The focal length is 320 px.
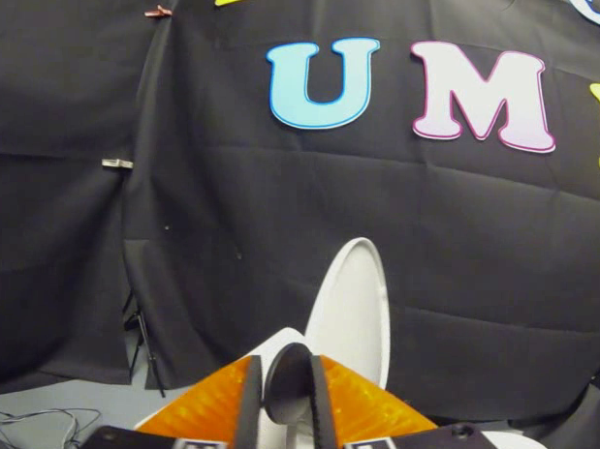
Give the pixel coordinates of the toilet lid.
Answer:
[351,313]

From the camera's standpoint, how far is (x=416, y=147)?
0.70 meters

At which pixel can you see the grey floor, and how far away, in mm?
[102, 404], 842 mm

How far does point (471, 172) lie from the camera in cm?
64.7

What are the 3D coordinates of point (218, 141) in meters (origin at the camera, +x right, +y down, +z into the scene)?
(-0.246, -0.291, 0.917)

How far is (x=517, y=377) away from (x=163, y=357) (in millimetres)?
1230

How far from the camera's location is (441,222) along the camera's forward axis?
683 mm

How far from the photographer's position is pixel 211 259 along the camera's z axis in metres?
0.97

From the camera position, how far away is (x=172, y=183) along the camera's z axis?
100.1 centimetres

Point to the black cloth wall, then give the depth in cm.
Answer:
(243, 240), 90.4 cm

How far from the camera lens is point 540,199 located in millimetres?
579

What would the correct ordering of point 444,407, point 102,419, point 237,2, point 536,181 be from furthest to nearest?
point 237,2 > point 102,419 > point 444,407 > point 536,181

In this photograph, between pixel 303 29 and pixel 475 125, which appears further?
pixel 303 29

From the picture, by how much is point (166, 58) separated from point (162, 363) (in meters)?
1.40

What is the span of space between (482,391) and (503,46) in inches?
42.26

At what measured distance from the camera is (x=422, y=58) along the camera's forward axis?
0.68 m

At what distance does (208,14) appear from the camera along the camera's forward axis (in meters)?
0.96

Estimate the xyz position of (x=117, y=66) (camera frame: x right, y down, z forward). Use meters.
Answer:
(-0.680, -0.697, 0.916)

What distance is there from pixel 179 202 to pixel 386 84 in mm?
748

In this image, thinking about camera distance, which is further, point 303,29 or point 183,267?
point 183,267
